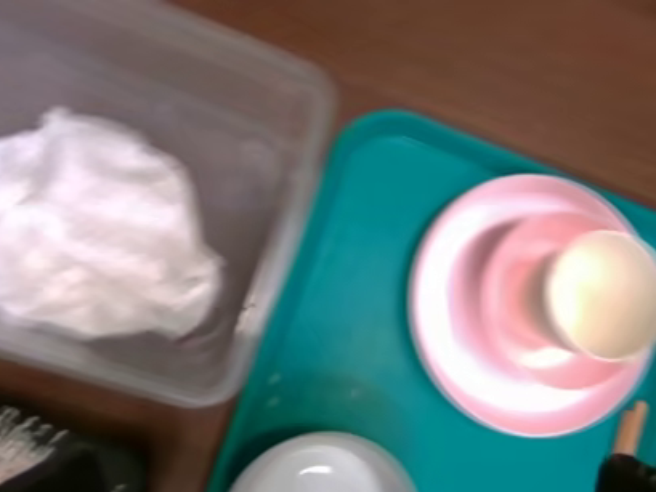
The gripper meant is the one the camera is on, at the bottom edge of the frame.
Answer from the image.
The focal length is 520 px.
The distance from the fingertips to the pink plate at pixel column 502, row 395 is 30.0 cm.
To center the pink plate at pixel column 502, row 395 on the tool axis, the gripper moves 10.7 cm to the right and 15.9 cm down.
